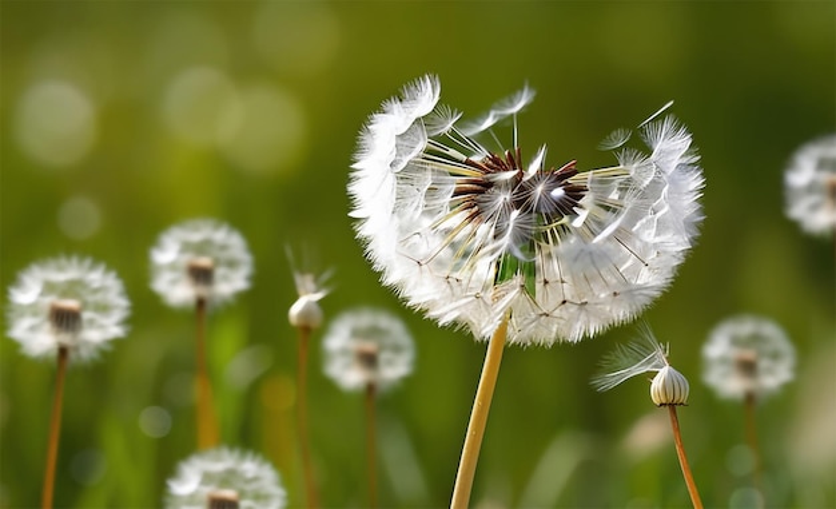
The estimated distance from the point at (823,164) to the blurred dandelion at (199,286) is 10.8 centimeters.
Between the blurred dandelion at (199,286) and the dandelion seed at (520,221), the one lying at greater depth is the blurred dandelion.
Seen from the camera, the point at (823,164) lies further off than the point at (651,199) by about 8.2 centimeters.
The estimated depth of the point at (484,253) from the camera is 22.7 centimeters.
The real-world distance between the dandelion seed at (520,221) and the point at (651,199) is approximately 2.0 centimeters.
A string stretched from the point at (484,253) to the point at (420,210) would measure 1.1 centimeters.
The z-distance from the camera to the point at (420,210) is 23.2 centimeters.
